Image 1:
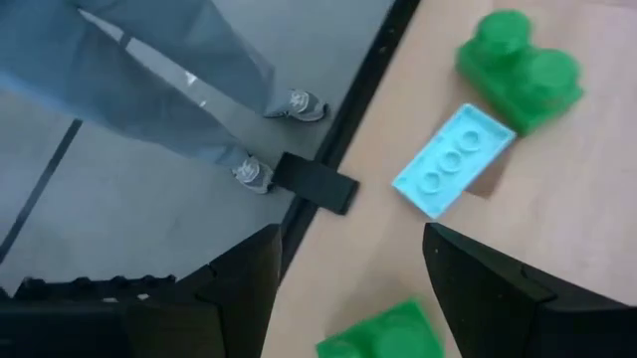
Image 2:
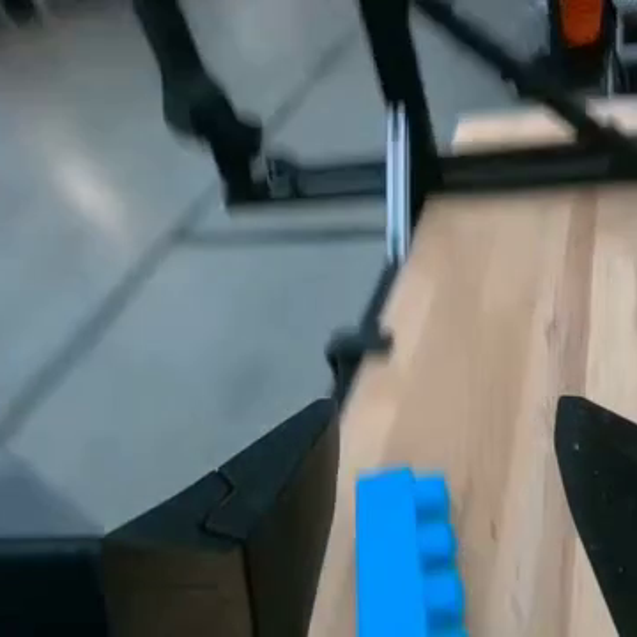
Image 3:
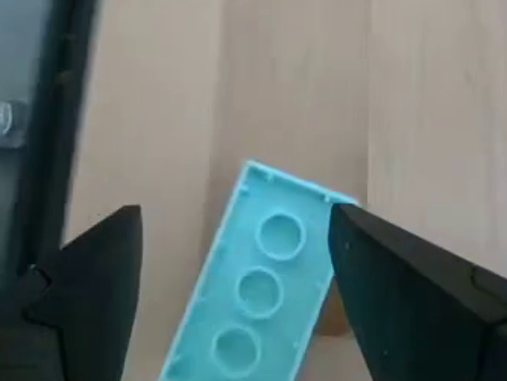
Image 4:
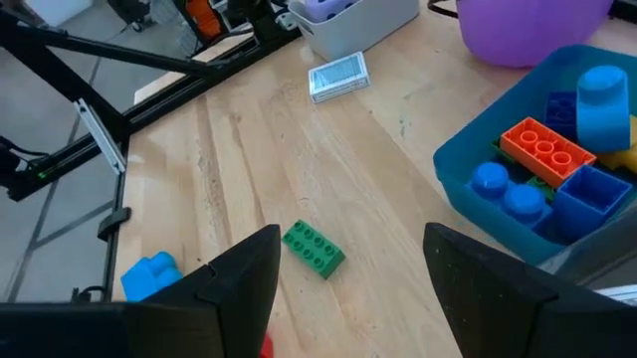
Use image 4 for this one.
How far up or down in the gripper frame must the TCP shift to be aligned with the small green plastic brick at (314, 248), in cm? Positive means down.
12.3
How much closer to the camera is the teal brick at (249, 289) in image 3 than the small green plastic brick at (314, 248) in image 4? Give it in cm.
19.7
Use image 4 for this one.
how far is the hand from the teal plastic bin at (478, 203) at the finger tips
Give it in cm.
18.8
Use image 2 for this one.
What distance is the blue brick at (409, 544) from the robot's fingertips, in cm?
24.7
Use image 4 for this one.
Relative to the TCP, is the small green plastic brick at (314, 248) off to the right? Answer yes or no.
no
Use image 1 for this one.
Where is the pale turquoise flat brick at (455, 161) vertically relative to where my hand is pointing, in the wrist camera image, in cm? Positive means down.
-0.3
